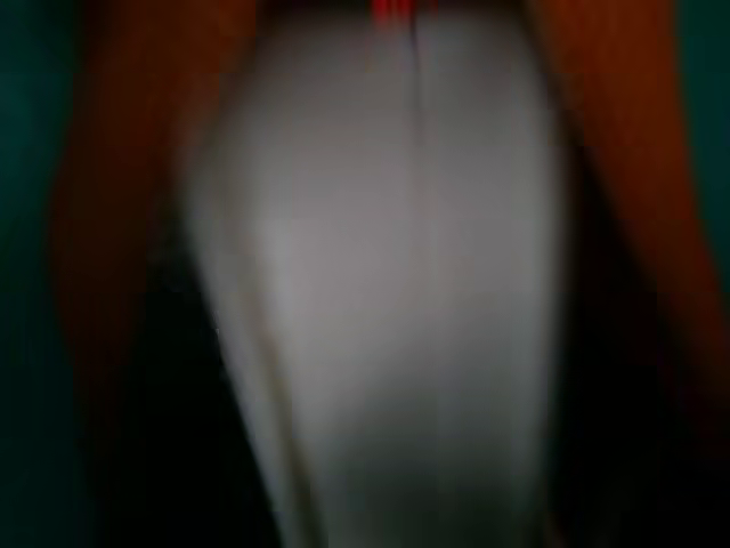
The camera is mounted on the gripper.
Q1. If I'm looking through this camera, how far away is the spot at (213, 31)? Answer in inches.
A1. Roughly 2.0in from the viewpoint.

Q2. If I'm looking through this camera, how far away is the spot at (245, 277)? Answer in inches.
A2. Roughly 2.4in from the viewpoint.

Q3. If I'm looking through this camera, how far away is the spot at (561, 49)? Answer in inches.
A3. Roughly 2.1in from the viewpoint.

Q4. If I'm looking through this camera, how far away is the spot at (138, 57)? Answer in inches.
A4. Roughly 2.1in from the viewpoint.

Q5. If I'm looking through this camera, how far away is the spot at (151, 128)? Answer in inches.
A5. Roughly 2.2in from the viewpoint.

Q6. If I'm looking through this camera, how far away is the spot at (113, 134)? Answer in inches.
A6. Roughly 2.2in from the viewpoint.

